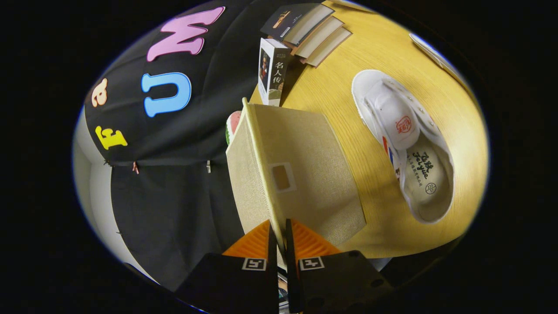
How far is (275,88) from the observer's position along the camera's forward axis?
0.341 m

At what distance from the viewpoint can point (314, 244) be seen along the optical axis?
0.302ft

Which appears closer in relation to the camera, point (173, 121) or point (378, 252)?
point (378, 252)

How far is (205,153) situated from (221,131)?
11.94 inches

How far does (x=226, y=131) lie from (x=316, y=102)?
0.443 meters

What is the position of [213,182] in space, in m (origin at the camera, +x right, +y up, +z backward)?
(-0.537, -0.177, -1.011)

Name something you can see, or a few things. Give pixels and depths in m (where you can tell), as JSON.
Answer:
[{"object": "wooden counter", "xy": [348, 70], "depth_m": 0.214}, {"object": "box wall", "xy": [246, 175]}, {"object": "upright book", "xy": [273, 72], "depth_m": 0.282}]

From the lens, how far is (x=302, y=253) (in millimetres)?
81

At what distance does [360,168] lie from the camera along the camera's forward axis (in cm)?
24.7

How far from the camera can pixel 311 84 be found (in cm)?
31.7

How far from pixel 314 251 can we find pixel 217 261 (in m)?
0.066

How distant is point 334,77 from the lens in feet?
0.827

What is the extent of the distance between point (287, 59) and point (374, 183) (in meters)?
0.354

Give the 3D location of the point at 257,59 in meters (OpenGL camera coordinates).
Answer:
(-0.119, 0.574, -0.508)

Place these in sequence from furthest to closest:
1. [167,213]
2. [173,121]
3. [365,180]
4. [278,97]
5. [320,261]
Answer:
[167,213], [173,121], [278,97], [365,180], [320,261]

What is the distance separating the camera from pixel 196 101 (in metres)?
0.631

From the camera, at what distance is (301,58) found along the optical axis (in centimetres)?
25.3

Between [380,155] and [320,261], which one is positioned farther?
[380,155]
